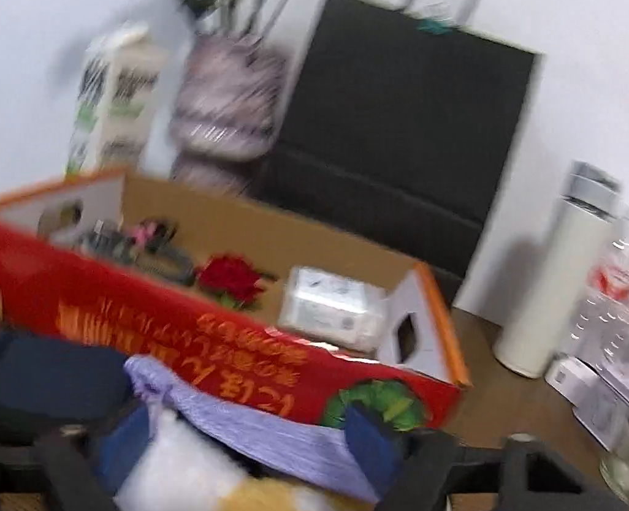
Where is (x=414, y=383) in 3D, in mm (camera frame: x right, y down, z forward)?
(53, 64, 224)

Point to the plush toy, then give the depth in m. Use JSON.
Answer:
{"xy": [179, 476], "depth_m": 0.143}

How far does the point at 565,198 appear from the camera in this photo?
420 millimetres

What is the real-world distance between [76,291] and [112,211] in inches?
8.79

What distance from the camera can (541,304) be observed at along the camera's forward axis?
42.9cm

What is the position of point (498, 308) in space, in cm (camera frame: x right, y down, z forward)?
(25.2, 6.6, 58.2)

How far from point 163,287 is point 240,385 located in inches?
2.64

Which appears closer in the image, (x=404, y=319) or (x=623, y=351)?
(x=404, y=319)

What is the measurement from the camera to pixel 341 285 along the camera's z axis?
37.7 cm

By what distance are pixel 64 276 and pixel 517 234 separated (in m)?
0.522

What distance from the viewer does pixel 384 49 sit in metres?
0.451

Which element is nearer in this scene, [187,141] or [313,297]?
[313,297]

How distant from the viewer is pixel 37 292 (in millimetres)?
238

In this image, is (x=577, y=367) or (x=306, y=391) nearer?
(x=306, y=391)

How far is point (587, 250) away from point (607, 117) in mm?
222

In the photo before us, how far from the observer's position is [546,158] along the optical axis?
0.524m

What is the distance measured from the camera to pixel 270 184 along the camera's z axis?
0.505 meters

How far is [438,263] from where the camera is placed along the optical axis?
0.477 metres
